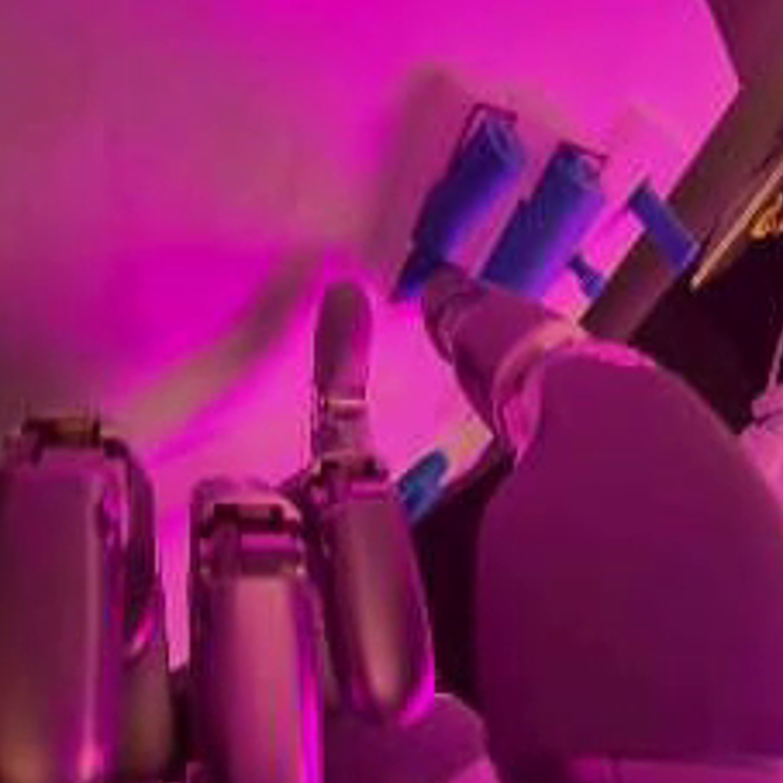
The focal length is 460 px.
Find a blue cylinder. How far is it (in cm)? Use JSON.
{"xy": [563, 208], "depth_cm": 13.1}
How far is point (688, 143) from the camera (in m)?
0.250
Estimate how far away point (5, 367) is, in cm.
7.1
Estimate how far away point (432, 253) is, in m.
0.129
